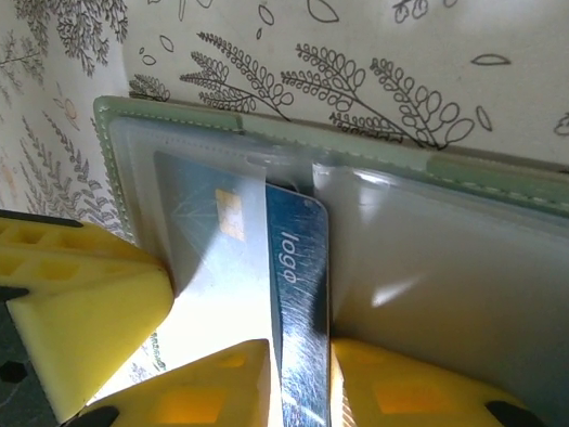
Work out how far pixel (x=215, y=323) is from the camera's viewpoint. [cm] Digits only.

13.0

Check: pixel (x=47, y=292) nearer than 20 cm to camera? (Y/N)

Y

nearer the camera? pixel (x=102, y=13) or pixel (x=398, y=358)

pixel (x=398, y=358)

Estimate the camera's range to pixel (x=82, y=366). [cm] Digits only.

10.6

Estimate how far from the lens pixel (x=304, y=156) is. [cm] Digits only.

8.1

